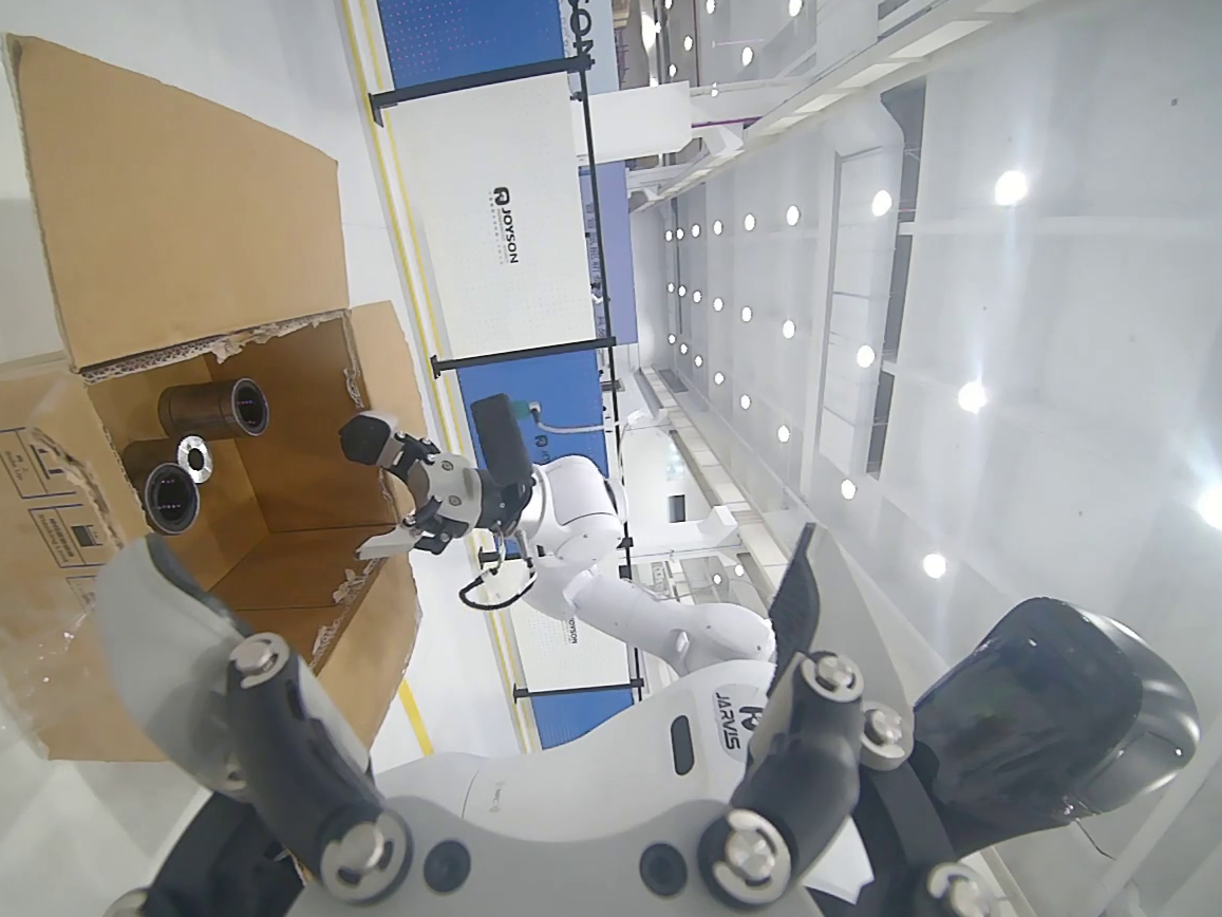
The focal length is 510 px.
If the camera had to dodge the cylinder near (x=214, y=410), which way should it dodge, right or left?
right
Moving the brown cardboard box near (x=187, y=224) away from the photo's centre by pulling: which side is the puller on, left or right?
left
